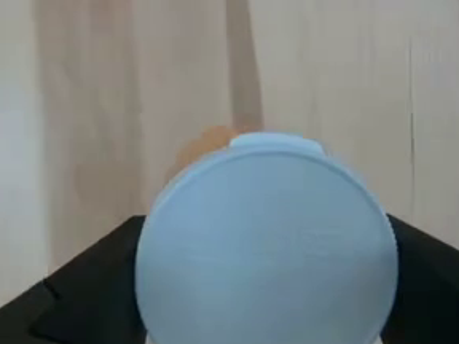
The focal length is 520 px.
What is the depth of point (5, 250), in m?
0.238
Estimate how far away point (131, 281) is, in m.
0.086
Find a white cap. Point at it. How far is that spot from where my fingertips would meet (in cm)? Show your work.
Where the fingertips would meet: at (254, 239), depth: about 11.0 cm
White cap: at (270, 258), depth: about 8.7 cm
Forward = object depth - fingertip depth = 8.7 - 11.0 = -2.3 cm
Right of the fingertips: about 0.1 cm
Down from the fingertips: about -0.1 cm
Total distance = sqrt(forward^2 + right^2 + down^2) = sqrt((-2.3)^2 + 0.1^2 + (-0.1)^2) = 2.3 cm
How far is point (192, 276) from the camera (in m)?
0.087
